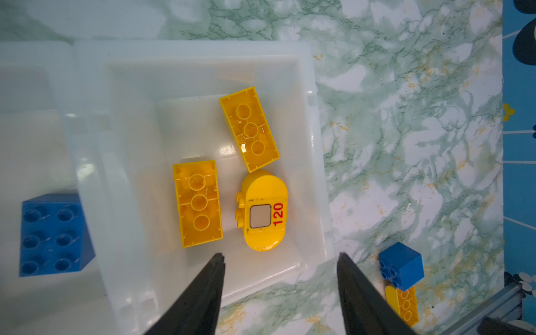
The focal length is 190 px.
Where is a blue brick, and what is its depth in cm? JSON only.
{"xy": [401, 261], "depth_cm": 23.6}
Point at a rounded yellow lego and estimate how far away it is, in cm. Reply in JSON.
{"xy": [261, 213], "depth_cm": 16.2}
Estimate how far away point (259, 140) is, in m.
0.168
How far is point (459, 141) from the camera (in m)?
0.295
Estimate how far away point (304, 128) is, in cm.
12.7
